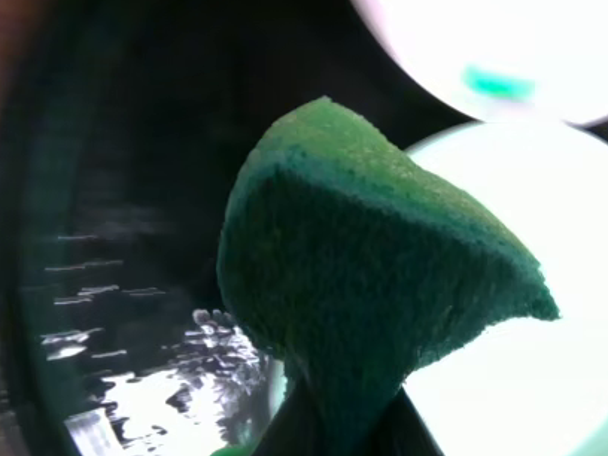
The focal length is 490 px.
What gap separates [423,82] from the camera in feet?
0.566

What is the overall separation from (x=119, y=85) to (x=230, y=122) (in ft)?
0.116

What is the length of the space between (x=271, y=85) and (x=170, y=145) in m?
0.040

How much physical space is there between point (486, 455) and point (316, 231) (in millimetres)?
191

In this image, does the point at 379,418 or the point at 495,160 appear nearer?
the point at 379,418

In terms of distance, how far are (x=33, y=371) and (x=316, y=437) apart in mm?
129

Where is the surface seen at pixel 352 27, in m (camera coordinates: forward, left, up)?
(0.171, -0.017, 0.071)

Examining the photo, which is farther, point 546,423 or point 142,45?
point 546,423

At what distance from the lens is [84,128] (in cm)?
15.7

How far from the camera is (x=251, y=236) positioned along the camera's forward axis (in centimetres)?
9.2

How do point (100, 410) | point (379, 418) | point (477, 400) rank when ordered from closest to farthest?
point (379, 418) → point (100, 410) → point (477, 400)

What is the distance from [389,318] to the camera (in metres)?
0.080

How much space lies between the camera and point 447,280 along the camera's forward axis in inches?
3.22

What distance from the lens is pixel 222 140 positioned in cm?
16.8

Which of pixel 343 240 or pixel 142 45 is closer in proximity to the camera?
pixel 343 240

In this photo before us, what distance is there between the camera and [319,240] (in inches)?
3.28

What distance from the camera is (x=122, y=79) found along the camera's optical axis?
0.157 m

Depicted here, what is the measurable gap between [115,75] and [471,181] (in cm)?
13.2

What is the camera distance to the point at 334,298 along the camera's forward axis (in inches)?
3.23

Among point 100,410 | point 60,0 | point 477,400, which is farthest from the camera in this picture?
point 477,400

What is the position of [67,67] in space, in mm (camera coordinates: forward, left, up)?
(151, 70, 48)

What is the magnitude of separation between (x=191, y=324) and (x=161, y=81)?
0.083m

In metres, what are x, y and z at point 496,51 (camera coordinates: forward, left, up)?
(0.176, -0.073, 0.066)
